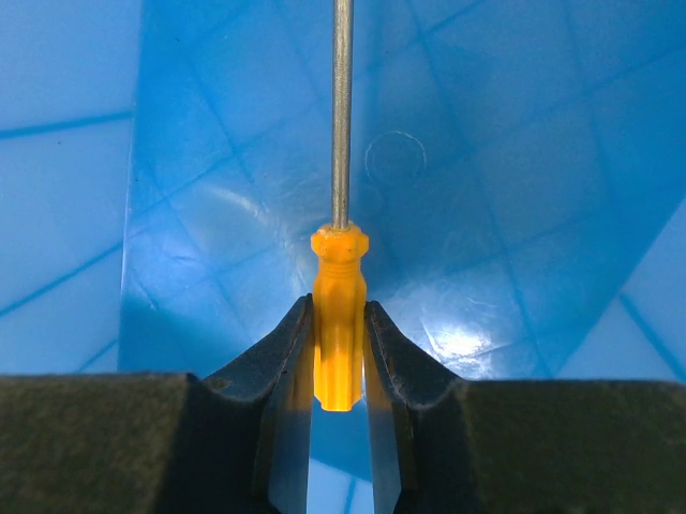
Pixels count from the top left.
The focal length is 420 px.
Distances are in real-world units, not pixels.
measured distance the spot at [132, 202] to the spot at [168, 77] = 2.0 in
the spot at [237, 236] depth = 6.4 in
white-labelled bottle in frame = N
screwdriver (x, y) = [340, 321]
